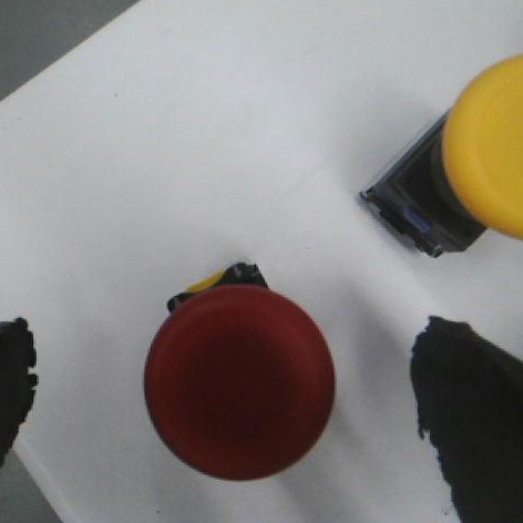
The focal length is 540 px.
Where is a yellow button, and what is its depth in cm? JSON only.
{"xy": [512, 126], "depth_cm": 10.7}
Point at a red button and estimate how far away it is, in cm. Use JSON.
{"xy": [239, 370], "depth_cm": 10.7}
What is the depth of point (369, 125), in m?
0.185
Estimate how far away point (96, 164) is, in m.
0.187
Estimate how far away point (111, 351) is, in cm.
18.4
